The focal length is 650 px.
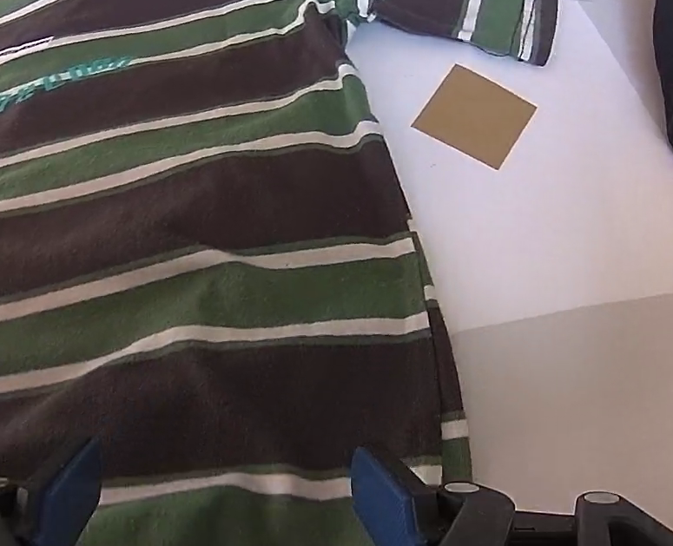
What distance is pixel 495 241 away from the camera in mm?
221

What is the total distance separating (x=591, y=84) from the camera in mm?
260

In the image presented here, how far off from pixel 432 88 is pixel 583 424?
0.479 ft

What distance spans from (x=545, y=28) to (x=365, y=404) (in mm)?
193

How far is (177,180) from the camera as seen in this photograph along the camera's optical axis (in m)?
0.234

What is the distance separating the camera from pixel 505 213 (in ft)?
0.744

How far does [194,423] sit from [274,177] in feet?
0.306

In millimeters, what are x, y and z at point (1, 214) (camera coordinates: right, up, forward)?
(-133, 25, 234)

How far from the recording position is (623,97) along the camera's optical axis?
0.257 meters

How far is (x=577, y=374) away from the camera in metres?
0.195

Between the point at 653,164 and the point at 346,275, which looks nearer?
the point at 346,275

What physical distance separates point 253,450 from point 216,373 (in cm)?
2.7

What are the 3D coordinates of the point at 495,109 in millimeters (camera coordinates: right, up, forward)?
(66, 66, 253)

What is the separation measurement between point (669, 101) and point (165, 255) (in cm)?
21.3

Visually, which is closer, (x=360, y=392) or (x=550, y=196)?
(x=360, y=392)

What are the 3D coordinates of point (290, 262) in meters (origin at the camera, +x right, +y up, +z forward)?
(-0.015, 0.003, 0.215)

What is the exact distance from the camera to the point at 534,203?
0.228 m

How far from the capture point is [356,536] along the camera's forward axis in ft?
0.554

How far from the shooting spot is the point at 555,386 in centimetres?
19.3

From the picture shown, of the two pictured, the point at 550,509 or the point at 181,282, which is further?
the point at 181,282

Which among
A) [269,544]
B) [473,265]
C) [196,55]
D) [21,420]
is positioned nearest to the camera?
[269,544]

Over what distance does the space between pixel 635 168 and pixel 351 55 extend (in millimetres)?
130

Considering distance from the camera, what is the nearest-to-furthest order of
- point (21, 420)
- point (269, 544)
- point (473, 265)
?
point (269, 544), point (21, 420), point (473, 265)
